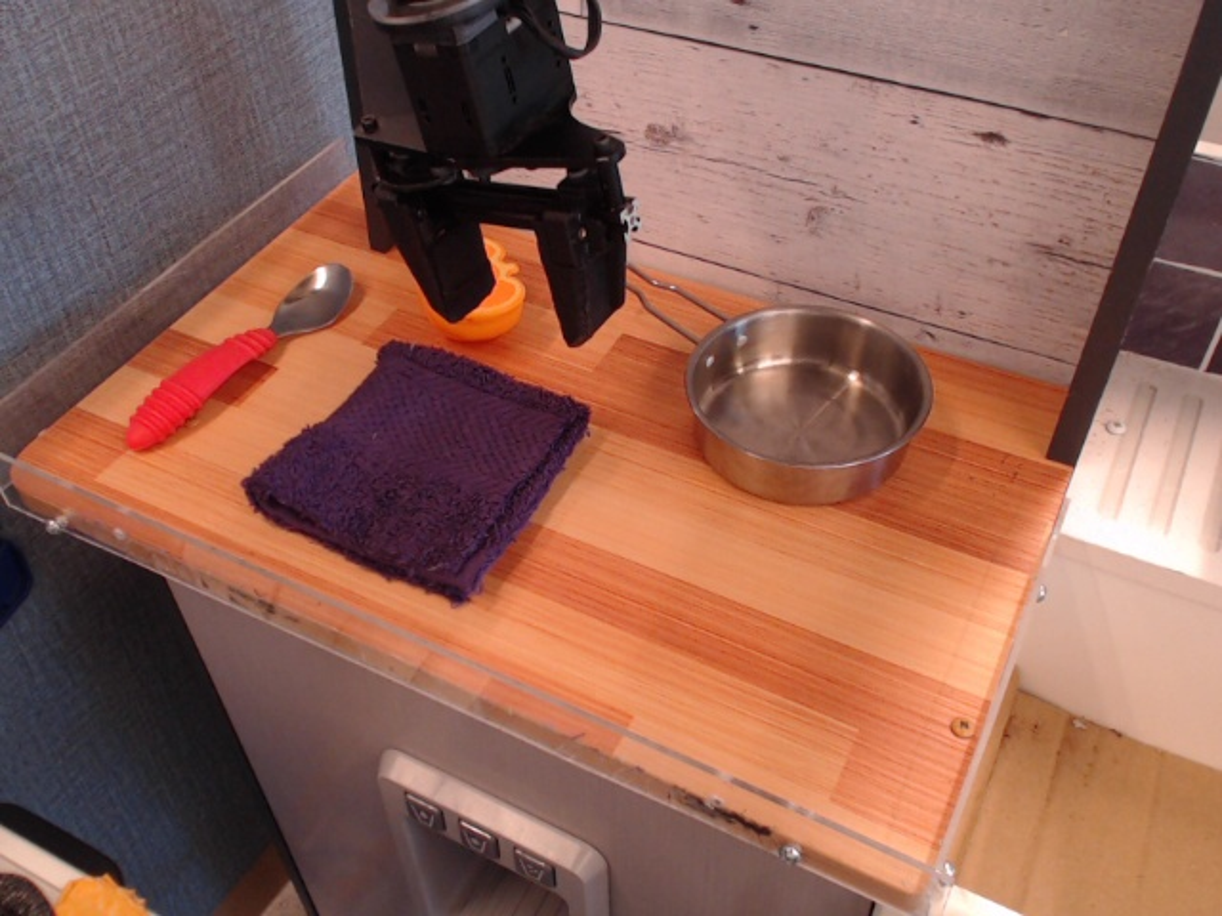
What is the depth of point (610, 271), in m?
0.38
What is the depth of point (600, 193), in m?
0.35
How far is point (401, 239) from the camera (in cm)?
38.6
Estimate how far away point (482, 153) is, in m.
0.34
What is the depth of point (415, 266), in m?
0.39
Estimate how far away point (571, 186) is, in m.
0.34
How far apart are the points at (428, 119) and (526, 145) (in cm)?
3.0
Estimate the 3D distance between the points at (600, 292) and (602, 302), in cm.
0.4
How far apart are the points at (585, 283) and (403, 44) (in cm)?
8.6
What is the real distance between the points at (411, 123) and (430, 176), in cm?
1.8
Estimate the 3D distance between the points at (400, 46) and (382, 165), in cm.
5.7
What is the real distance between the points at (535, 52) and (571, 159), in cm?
4.1
